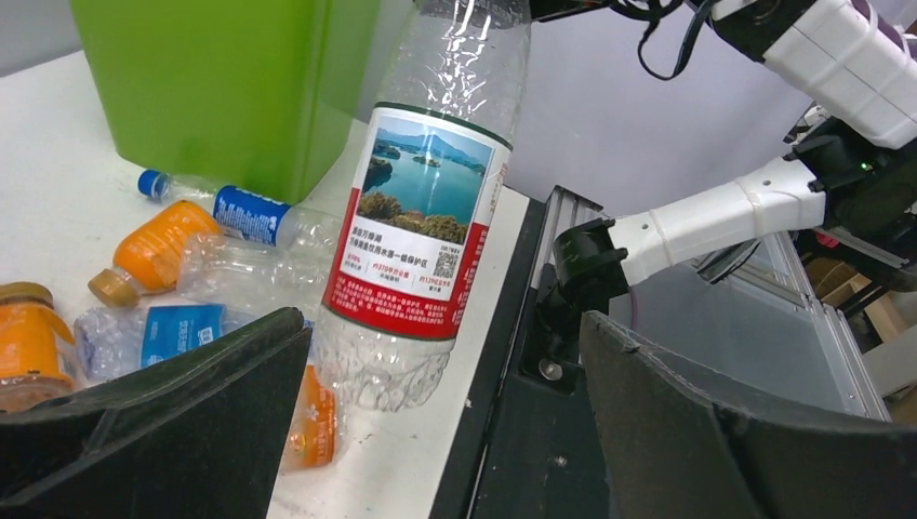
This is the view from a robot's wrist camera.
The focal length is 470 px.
Which way, left or right in the image, would the blue label at (250,213) be shoved if the bottle at (428,181) were pushed straight into it?
left

Knock the blue label at (250,213) into the bottle at (428,181): which way does the bottle at (428,181) go on camera, left or right?
right

Would a stick that only spans the distance from the camera to the blue label at (250,213) be long enough to touch the bottle at (428,181) from the camera?
yes

